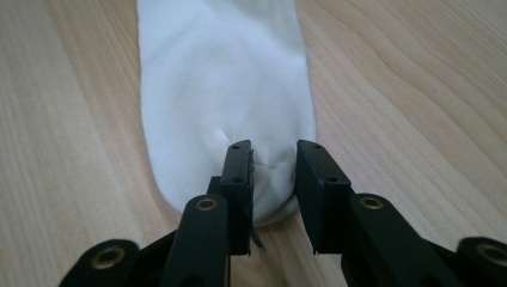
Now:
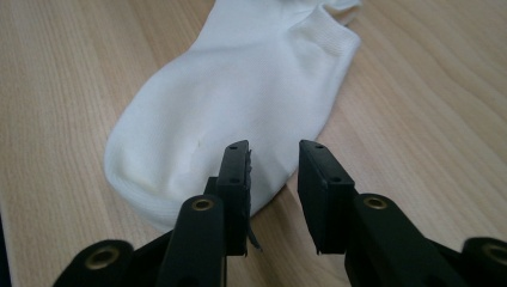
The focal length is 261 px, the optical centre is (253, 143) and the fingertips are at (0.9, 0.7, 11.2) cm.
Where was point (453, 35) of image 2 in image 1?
[395, 24]
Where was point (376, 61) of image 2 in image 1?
[313, 58]
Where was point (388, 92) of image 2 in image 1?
[325, 90]
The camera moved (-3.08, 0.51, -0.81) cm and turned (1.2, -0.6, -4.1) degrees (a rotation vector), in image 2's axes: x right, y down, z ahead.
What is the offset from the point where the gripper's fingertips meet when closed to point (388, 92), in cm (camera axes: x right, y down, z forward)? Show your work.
Same point in image 1: (325, 90)
Lens distortion: small
Without the rotation = (325, 90) rotated by (-1.2, 0.6, 4.1) degrees = (331, 101)
Shift in x = 331 - 388 = -57 px
Pixels from centre = 331 - 253 = 78 px
Depth = (focal length × move right - pixels from centre × move ahead) / shift = (261 × (-3.08) - 78 × (-0.81)) / (-57) = (-803.88 - (-63.18)) / (-57) = -740.7 / (-57) = 13.0 cm
Right of the camera = (x - centre x) × depth / focal length = (388 - 253) × 13.0 / 261 = 6.7 cm
Down from the camera = (y - centre y) × depth / focal length = (92 - 143) × 13.0 / 261 = -2.5 cm
Offset = (right, down, depth) - fingertips = (6.7, -2.5, 13.0) - (0.9, 0.7, 11.2) = (5.8, -3.2, 1.8) cm
Between the fingers? no
